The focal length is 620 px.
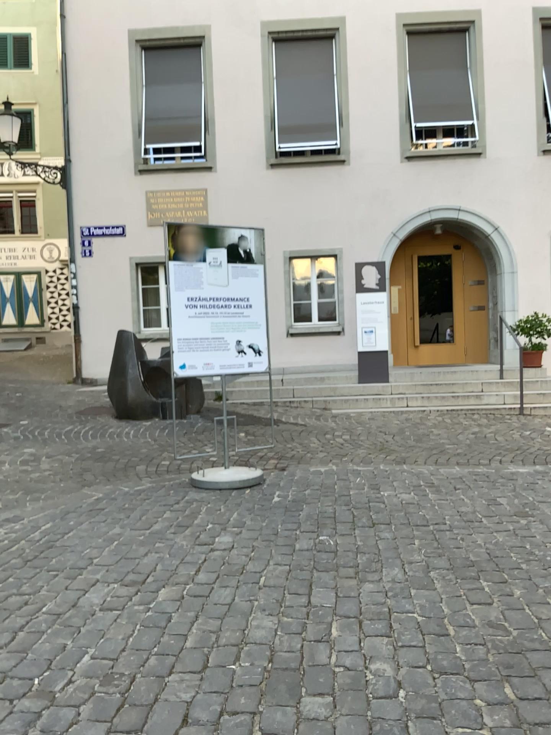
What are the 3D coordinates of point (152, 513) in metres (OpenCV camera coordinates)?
(-0.81, 1.02, 4.09)

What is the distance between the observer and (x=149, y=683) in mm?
2166

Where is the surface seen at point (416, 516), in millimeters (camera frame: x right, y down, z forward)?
(907, 1006, 3938)

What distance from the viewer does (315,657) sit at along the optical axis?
2.30 metres

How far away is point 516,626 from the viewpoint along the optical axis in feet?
8.24

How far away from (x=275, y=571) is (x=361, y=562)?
46cm

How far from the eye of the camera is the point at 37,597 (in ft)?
9.30

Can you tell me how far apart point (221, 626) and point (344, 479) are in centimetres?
245

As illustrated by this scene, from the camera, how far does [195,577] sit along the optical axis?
3037mm

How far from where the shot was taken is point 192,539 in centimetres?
358

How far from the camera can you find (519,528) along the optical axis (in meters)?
3.65

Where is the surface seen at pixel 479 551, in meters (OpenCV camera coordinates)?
(1.10, 1.03, 3.32)

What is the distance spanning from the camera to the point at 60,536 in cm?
364

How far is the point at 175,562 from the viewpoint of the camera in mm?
3223

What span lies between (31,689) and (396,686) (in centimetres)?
126
